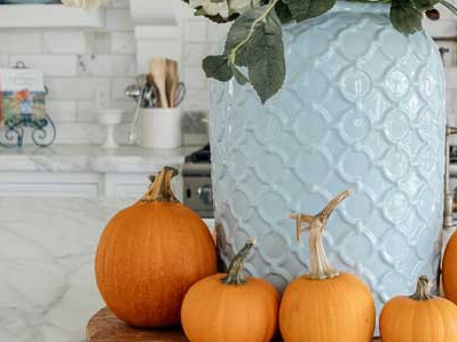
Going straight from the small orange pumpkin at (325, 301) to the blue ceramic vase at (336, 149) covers 0.14 metres.
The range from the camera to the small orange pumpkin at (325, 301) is 1.19 metres.
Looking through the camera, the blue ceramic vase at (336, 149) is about 1.26 metres away.
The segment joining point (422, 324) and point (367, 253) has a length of 0.11 metres.
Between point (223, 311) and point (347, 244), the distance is 0.13 metres.
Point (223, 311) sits 1.21 metres from the camera.
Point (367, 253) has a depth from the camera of 1.28 metres.
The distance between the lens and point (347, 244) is 1.27 metres.
